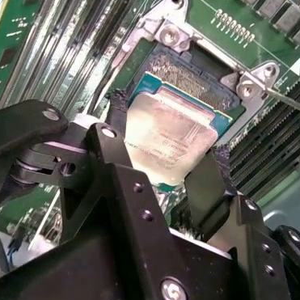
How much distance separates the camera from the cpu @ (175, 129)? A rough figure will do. The cpu @ (175, 129) sits about 0.15 metres away.
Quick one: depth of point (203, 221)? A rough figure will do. Depth: 0.13 metres.
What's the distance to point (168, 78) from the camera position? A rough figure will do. It's roughly 0.16 metres from the lens.
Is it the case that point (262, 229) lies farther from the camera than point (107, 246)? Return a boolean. True
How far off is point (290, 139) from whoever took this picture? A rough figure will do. 0.18 metres from the camera.
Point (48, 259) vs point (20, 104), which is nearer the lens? Pretty sure it's point (48, 259).
